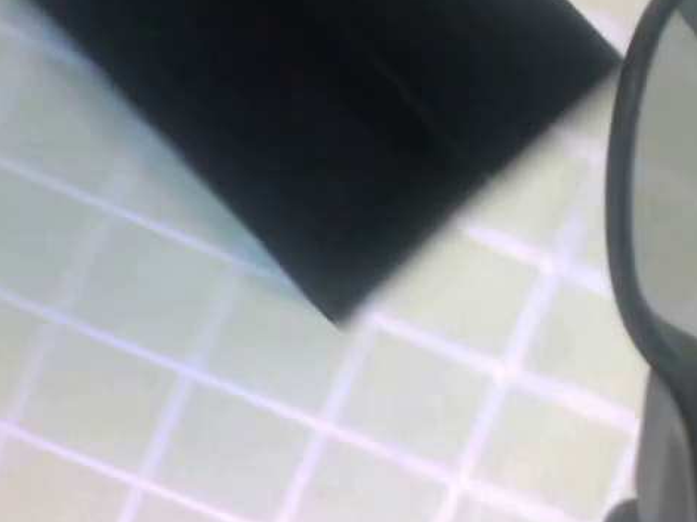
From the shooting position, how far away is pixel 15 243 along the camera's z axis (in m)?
0.30

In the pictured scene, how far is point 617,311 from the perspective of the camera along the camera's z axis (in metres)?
0.30

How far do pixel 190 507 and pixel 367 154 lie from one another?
5.20 inches

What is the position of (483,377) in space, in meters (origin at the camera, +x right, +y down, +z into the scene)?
(0.046, 0.040, 0.302)

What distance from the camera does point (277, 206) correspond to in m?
0.28

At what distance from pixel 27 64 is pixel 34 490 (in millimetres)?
142

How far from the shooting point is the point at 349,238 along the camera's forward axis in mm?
281

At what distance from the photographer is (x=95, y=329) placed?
0.30 metres

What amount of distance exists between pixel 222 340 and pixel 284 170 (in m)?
0.07

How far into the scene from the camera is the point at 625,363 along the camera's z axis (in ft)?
0.98

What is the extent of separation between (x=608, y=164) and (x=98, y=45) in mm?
170

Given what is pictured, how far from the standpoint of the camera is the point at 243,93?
0.924ft

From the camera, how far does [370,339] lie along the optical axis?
30.5cm

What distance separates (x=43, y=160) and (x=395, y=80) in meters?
0.12

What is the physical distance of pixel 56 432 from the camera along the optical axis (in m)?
0.30

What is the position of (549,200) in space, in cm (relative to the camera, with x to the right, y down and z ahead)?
(6.9, -2.1, 30.4)

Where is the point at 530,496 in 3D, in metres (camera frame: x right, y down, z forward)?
(0.061, 0.079, 0.300)

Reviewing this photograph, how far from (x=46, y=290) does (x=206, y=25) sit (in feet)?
0.33
